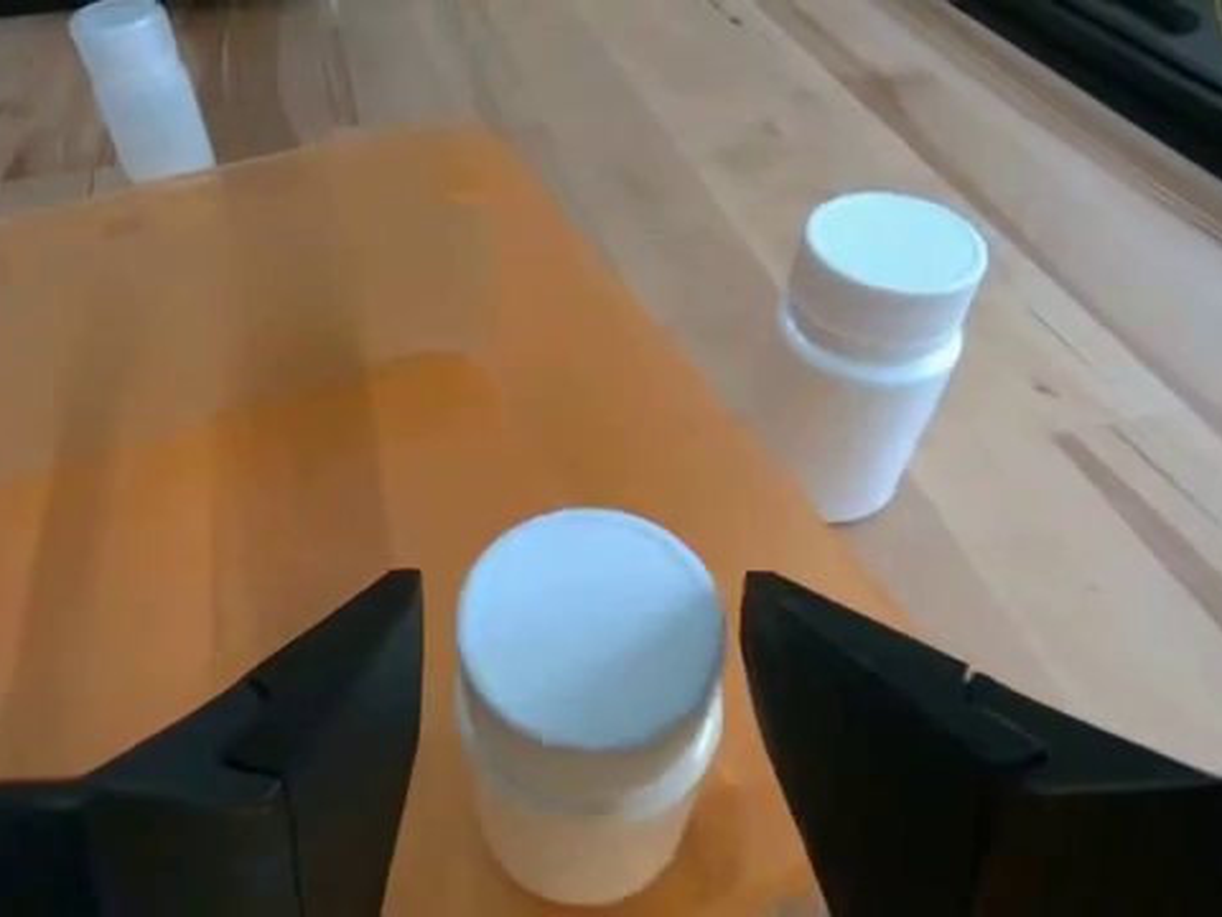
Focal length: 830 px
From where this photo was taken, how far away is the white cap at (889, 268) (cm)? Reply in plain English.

From where the picture was taken, the white cap at (889, 268) is about 15.7 cm away.

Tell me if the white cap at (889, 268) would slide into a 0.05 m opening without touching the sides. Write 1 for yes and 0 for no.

1

